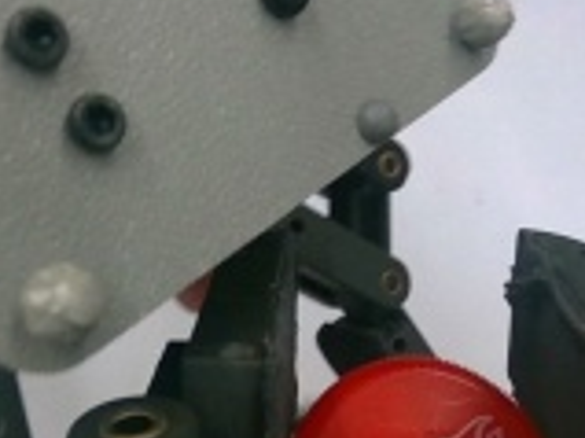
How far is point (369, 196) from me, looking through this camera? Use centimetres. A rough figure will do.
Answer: About 15 cm.
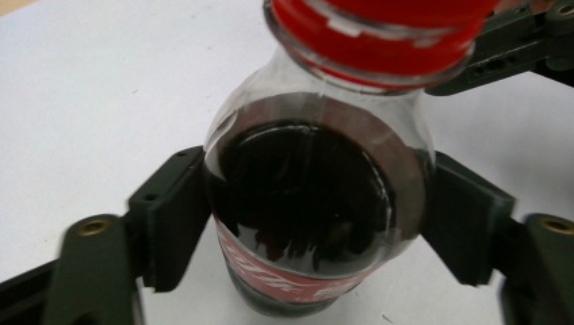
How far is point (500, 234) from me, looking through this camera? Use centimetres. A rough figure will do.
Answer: About 7 cm.
